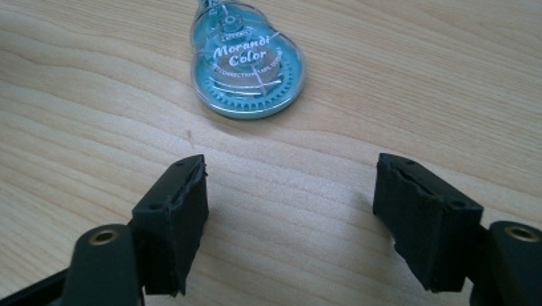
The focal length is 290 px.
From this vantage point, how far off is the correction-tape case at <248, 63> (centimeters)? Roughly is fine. ~12 cm
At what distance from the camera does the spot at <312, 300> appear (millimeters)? ~93 mm
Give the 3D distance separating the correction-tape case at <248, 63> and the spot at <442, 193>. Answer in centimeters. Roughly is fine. ~9 cm
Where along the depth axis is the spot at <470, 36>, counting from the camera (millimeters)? ~161 mm
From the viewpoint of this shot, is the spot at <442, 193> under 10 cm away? yes
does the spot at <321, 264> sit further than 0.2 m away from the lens no
